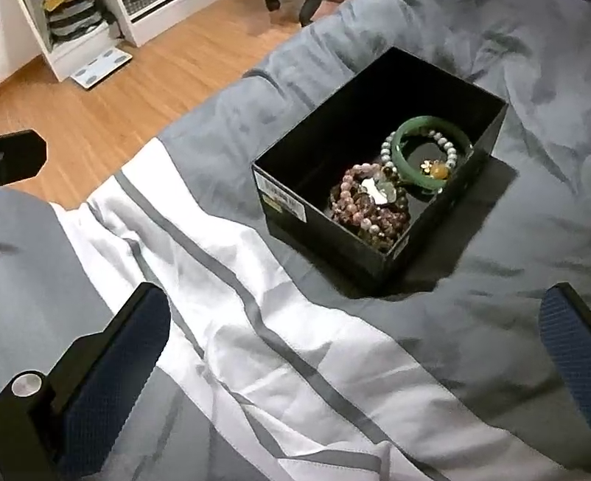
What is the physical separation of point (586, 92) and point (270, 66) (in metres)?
0.323

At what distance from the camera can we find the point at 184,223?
33.3 cm

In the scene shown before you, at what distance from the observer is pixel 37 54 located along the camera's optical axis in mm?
2110

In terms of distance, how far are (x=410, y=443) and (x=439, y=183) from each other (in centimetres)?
20.7

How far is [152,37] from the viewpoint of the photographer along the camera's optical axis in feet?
6.390

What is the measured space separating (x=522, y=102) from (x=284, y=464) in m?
0.364

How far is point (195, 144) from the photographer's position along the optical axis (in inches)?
15.48

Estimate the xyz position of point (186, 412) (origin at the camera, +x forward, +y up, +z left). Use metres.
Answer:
(0.209, -0.085, 0.055)

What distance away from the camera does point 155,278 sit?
0.343 metres

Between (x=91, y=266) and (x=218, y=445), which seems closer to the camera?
(x=218, y=445)

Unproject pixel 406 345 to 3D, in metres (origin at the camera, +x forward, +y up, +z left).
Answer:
(0.258, -0.063, -0.063)

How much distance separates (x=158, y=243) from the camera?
0.343m

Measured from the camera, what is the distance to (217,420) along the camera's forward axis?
0.209 m

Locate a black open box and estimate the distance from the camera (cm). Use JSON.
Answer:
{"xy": [316, 149], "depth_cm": 36.2}

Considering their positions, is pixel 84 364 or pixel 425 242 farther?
pixel 425 242

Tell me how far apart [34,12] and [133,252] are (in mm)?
2044

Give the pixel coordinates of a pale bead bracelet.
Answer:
(395, 144)

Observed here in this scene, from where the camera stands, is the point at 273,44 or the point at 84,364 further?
the point at 273,44

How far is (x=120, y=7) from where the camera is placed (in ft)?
5.851
